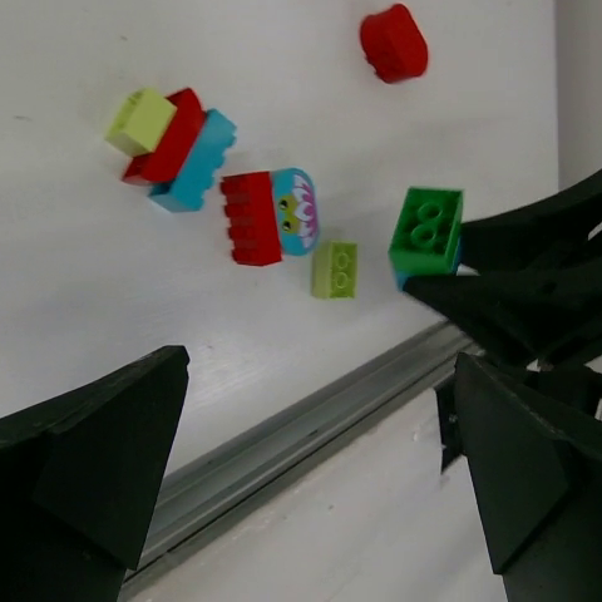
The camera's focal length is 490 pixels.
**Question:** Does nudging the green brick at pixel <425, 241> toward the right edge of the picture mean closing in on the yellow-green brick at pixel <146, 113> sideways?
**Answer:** no

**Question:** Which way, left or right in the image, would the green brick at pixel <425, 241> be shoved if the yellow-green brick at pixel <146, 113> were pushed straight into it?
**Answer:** right

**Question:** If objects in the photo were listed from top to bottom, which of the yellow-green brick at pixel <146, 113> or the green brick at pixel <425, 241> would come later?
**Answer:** the green brick

